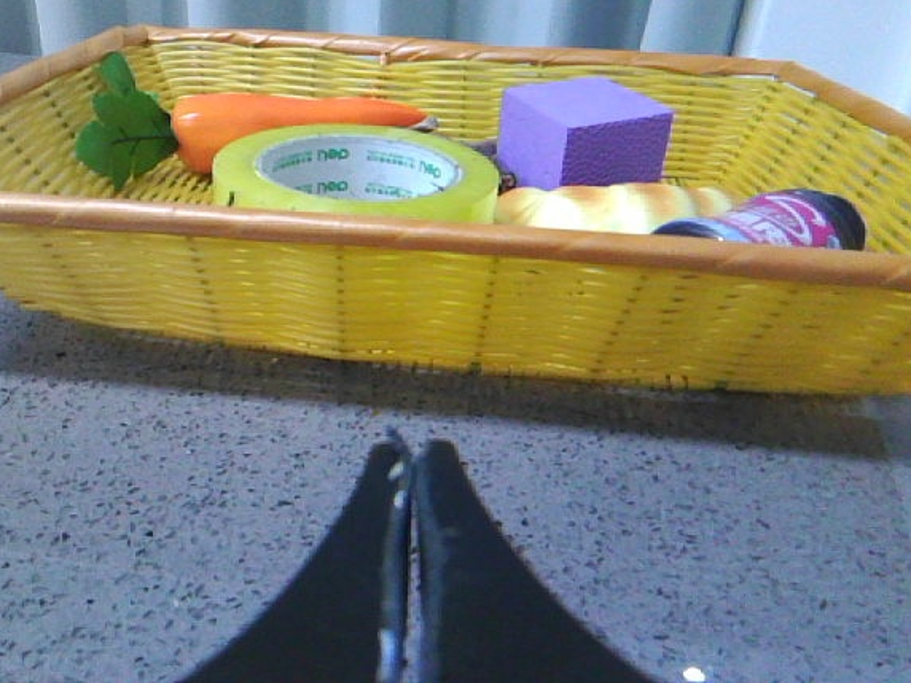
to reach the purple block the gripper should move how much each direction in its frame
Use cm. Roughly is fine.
right 8cm / up 1cm / forward 26cm
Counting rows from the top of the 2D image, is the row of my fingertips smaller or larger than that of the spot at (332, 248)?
larger
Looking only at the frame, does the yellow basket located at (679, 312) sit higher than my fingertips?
yes
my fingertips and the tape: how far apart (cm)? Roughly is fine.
roughly 24cm
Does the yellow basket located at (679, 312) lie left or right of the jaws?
right
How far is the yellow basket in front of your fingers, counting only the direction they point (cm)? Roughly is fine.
roughly 12cm
